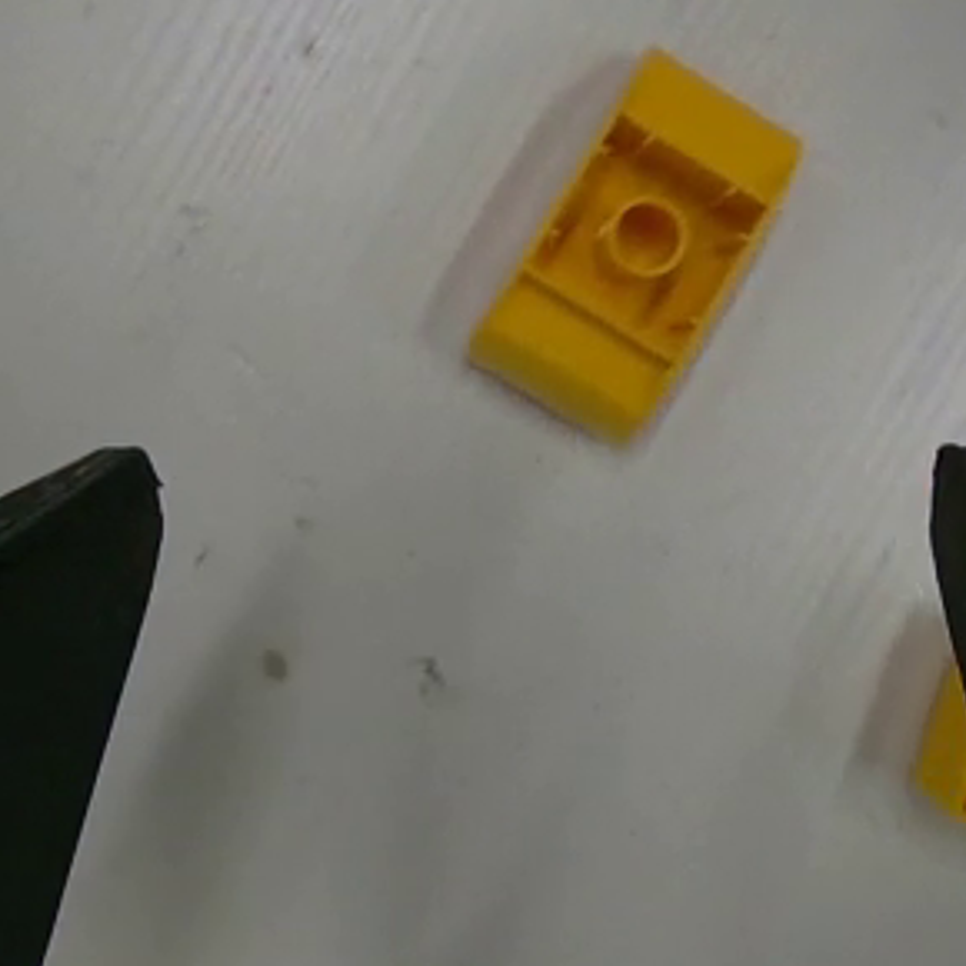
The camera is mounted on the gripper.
Q1. Looking at this picture, how long is the tiny orange plastic brick at (x=647, y=248)? No need to be exact.
A1. About 2 inches.

Q2. Would the tiny orange plastic brick at (x=647, y=248) make it through a 0.52 inches-wide passage? Return a boolean.
A2. False

